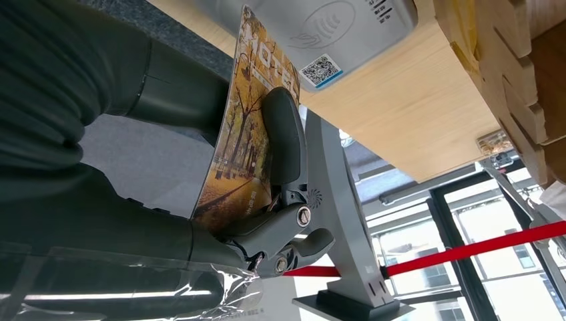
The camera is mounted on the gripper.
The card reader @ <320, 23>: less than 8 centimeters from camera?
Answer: nope
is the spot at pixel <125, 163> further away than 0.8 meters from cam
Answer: yep
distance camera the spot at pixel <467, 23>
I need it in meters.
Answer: Roughly 0.142 meters from the viewpoint.
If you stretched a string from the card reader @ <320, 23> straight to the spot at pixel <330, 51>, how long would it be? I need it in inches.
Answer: They're about 0.9 inches apart.
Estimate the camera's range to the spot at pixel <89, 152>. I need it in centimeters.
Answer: It's about 146.8 centimeters away.
